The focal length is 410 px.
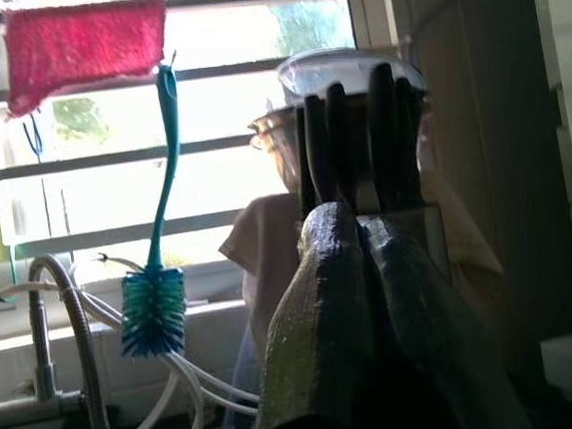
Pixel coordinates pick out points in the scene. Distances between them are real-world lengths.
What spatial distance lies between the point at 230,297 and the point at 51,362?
0.224 m

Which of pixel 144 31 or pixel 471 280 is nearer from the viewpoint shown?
pixel 471 280

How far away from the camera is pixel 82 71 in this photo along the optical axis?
543mm

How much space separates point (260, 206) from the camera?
0.421m

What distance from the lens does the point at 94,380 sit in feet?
1.186

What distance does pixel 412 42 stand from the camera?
1.941ft

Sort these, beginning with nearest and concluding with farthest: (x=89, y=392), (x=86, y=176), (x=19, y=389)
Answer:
1. (x=89, y=392)
2. (x=19, y=389)
3. (x=86, y=176)

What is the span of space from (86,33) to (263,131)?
302 millimetres

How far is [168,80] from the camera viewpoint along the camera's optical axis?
0.473m

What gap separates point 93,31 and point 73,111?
135 millimetres

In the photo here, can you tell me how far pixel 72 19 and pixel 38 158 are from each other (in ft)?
0.664

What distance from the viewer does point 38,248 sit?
1.722ft

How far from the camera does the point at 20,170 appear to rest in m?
0.539

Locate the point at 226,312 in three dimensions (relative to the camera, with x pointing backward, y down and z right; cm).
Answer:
(-52.3, 12.8, -7.7)

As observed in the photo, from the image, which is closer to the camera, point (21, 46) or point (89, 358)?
point (89, 358)

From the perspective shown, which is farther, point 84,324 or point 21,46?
point 21,46

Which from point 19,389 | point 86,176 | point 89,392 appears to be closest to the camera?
point 89,392

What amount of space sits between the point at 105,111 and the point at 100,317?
13.83 inches

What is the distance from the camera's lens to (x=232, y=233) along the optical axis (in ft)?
1.431

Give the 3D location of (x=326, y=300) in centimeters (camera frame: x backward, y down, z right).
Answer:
(-6.1, 1.3, 0.6)

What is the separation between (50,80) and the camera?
1.781 feet

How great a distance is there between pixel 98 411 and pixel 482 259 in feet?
1.313

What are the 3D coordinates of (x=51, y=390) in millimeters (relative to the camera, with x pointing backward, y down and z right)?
(-462, 201, -267)
